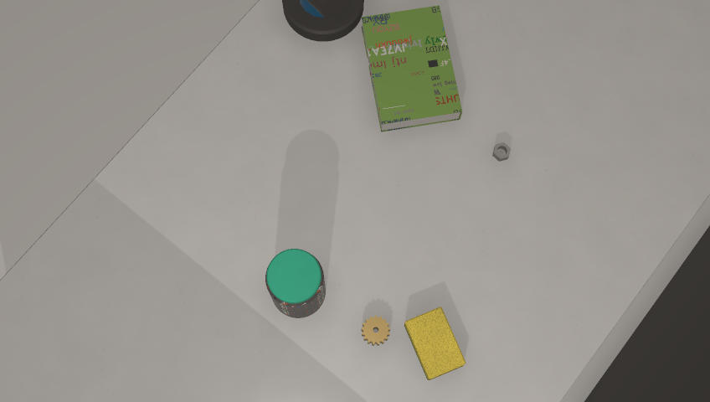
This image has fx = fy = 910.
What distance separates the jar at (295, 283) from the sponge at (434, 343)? roughly 24 cm
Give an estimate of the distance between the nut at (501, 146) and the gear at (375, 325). roughly 36 cm
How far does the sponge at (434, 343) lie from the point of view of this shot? roughly 138 cm
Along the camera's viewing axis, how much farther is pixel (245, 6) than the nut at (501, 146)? roughly 80 cm
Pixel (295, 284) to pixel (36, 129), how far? roughly 116 cm
